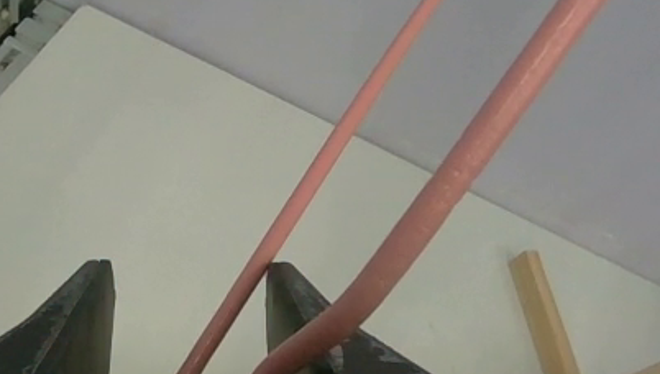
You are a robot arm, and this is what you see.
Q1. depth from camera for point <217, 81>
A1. about 0.635 m

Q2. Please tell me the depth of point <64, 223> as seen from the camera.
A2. about 0.503 m

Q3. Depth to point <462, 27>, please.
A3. about 0.554 m

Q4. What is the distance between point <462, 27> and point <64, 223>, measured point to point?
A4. about 0.330 m

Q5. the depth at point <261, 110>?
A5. about 0.632 m

